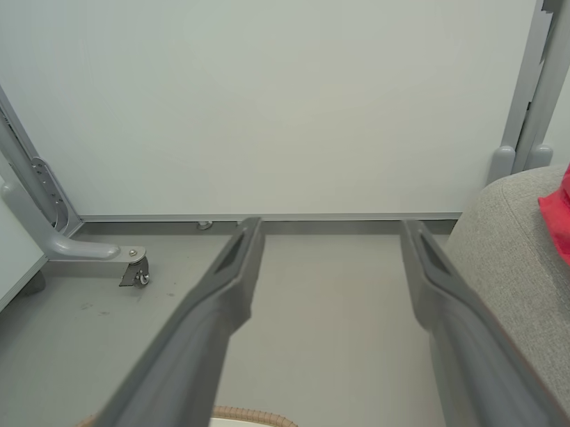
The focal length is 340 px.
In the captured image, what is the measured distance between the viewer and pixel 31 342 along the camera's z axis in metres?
0.684

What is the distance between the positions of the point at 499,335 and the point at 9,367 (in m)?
0.829

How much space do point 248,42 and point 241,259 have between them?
21.88 inches

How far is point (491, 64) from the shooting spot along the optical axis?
0.516 m

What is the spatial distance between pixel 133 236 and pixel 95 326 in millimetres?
262

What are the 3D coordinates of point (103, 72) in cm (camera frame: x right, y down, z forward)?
(-32.5, -25.4, 63.0)

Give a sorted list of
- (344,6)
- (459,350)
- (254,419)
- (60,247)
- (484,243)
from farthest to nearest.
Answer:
(60,247) → (344,6) → (254,419) → (484,243) → (459,350)

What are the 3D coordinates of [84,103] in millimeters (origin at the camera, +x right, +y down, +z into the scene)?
(-381, -210, 675)

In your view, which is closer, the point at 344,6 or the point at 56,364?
the point at 344,6

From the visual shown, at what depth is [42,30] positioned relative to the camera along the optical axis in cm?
59.9

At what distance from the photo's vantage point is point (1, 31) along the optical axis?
23.99 inches

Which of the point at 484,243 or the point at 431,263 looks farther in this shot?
the point at 484,243

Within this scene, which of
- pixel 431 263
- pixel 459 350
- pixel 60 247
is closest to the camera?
pixel 459 350

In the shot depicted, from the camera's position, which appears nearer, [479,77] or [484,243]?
[484,243]

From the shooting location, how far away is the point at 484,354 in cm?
6.2

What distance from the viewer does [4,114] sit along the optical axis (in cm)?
69.7

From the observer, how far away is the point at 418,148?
0.624 metres

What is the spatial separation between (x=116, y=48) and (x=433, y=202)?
66.4cm

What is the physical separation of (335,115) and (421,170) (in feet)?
0.668

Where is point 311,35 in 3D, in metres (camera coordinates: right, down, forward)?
(0.043, -0.288, 0.538)

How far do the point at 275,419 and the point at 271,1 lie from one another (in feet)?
1.863

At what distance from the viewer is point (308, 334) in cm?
61.1

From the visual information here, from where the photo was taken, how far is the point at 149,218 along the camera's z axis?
0.836 m
